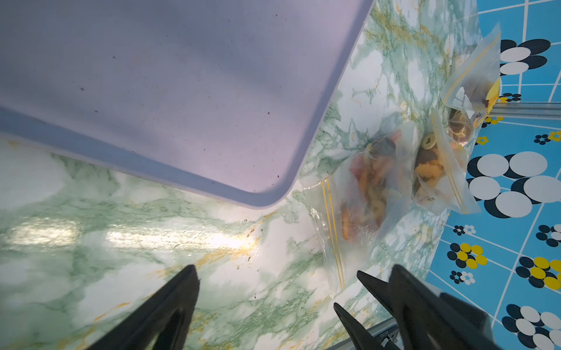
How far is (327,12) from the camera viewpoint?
0.19 metres

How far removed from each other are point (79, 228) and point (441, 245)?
3.167ft

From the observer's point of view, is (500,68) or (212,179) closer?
(212,179)

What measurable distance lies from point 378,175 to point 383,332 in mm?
456

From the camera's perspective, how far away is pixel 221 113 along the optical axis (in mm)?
155

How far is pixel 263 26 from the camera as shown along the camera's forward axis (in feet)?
0.52

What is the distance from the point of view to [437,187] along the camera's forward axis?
1.229 feet

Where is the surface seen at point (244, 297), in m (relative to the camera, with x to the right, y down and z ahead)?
(-0.049, 0.134, 0.210)

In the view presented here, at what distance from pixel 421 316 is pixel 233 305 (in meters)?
0.19

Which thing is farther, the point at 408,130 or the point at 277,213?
the point at 408,130

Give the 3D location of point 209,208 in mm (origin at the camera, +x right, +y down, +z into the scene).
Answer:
(-68, 35, 167)

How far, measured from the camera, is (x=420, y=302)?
73mm

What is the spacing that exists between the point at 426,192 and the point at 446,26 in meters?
0.29

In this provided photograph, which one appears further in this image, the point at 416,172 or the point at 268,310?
the point at 416,172

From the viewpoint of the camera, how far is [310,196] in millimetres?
236

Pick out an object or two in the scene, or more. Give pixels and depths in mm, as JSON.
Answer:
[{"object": "tray", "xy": [182, 90], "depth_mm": 137}]

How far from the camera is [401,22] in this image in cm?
27.0

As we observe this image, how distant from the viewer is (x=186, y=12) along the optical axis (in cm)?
12.9
